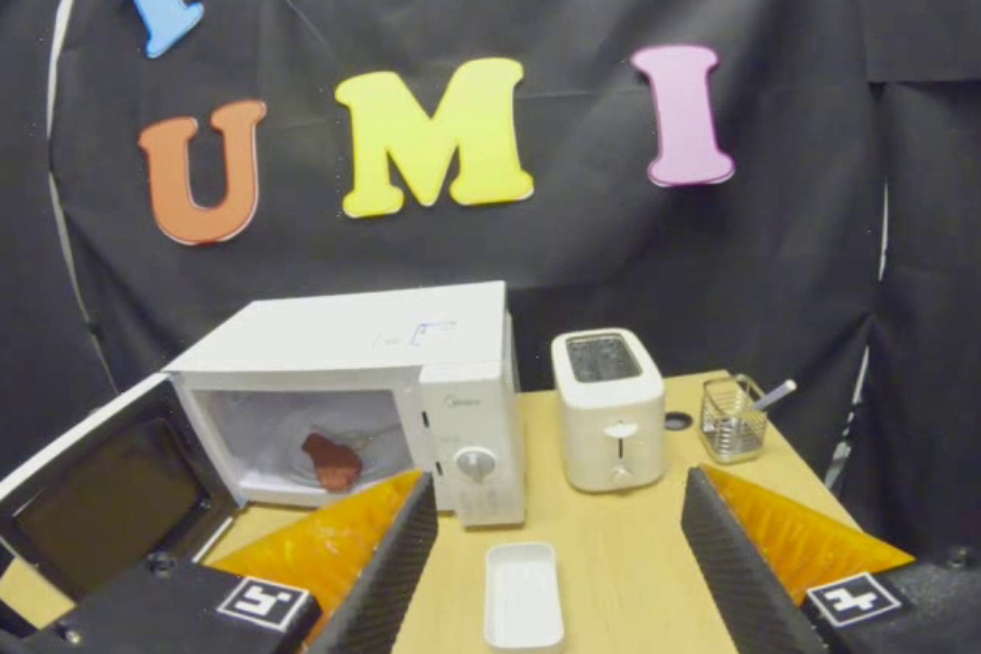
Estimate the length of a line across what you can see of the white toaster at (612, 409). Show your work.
Actual size ≈ 12.0 cm
Edges: (560, 416), (664, 403)
Size in pixels = √((664 - 560)² + (416 - 403)²) = 105 px
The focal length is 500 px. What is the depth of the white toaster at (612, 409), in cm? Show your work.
Distance = focal length × actual size / size in pixels = 500 × 12.0 / 105 = 57.1 cm
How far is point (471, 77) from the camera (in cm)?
86.2
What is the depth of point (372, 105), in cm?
86.3
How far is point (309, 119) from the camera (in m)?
0.844
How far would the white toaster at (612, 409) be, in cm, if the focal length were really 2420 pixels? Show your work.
Distance = focal length × actual size / size in pixels = 2420 × 12.0 / 105 = 276.6 cm
